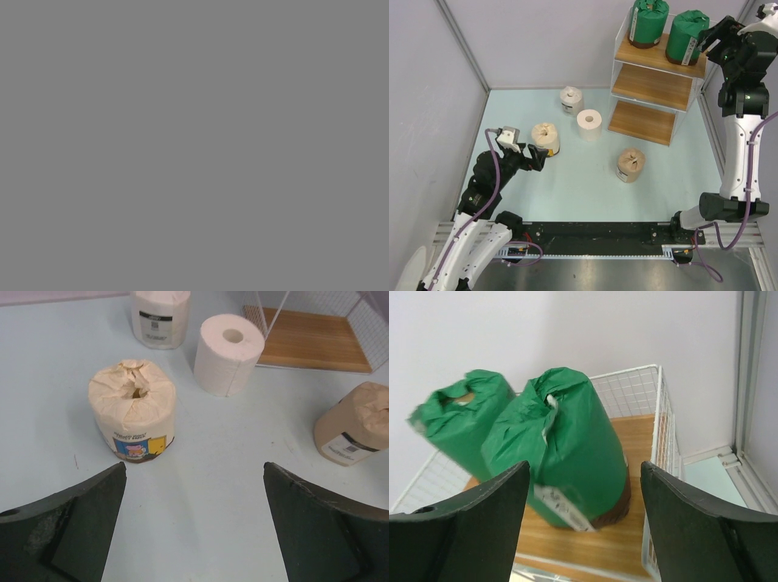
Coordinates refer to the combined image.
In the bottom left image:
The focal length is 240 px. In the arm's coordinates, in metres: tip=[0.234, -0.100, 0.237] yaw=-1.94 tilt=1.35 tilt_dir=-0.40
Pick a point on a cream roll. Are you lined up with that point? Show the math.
Cream roll: at (132, 409)
Where the gripper would land if it went straight down: (174, 519)
Offset right in the image ≈ -0.062 m
Offset up in the image ≈ 0.112 m
Image right, in the arm's axes = (cos(yaw), sin(yaw)) = (cos(-1.94), sin(-1.94)) = (-0.361, -0.933)
Image up, in the arm's axes = (-sin(yaw), cos(yaw)) = (0.933, -0.361)
Move = offset right × image right + offset up × image up = -0.062 × (-0.361, -0.933) + 0.112 × (0.933, -0.361) = (0.127, 0.017) m
Goal = tip + move = (0.234, -0.100) + (0.127, 0.017) = (0.361, -0.083) m
Length of the move = √(0.127² + 0.017²) = 0.128 m
Lined up (within 0.02 m)? 0.128 ≥ 0.02, so no
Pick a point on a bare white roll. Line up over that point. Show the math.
Bare white roll: at (228, 353)
Where the gripper would land if it went straight down: (174, 519)
Offset right in the image ≈ 0.072 m
Offset up in the image ≈ 0.241 m
Image right, in the arm's axes = (cos(yaw), sin(yaw)) = (cos(-1.94), sin(-1.94)) = (-0.361, -0.933)
Image up, in the arm's axes = (-sin(yaw), cos(yaw)) = (0.933, -0.361)
Move = offset right × image right + offset up × image up = 0.072 × (-0.361, -0.933) + 0.241 × (0.933, -0.361) = (0.199, -0.154) m
Goal = tip + move = (0.234, -0.100) + (0.199, -0.154) = (0.433, -0.254) m
Length of the move = √(0.199² + (-0.154)²) = 0.252 m
Lined up before the move (within 0.02 m)? 0.252 ≥ 0.02, so no
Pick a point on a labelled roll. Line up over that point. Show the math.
Labelled roll: at (159, 316)
Where the gripper would land if it went straight down: (174, 519)
Offset right in the image ≈ -0.045 m
Offset up in the image ≈ 0.335 m
Image right, in the arm's axes = (cos(yaw), sin(yaw)) = (cos(-1.94), sin(-1.94)) = (-0.361, -0.933)
Image up, in the arm's axes = (-sin(yaw), cos(yaw)) = (0.933, -0.361)
Move = offset right × image right + offset up × image up = -0.045 × (-0.361, -0.933) + 0.335 × (0.933, -0.361) = (0.329, -0.079) m
Goal = tip + move = (0.234, -0.100) + (0.329, -0.079) = (0.563, -0.179) m
Length of the move = √(0.329² + (-0.079)²) = 0.338 m
Lined up before the move (within 0.02 m)? 0.338 ≥ 0.02, so no
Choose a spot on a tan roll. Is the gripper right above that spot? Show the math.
Tan roll: at (354, 424)
Where the gripper would land if it went straight down: (174, 519)
Offset right in the image ≈ 0.263 m
Offset up in the image ≈ 0.129 m
Image right, in the arm's axes = (cos(yaw), sin(yaw)) = (cos(-1.94), sin(-1.94)) = (-0.361, -0.933)
Image up, in the arm's axes = (-sin(yaw), cos(yaw)) = (0.933, -0.361)
Move = offset right × image right + offset up × image up = 0.263 × (-0.361, -0.933) + 0.129 × (0.933, -0.361) = (0.025, -0.292) m
Goal = tip + move = (0.234, -0.100) + (0.025, -0.292) = (0.259, -0.392) m
Length of the move = √(0.025² + (-0.292)²) = 0.293 m
Lined up (within 0.02 m)? 0.293 ≥ 0.02, so no
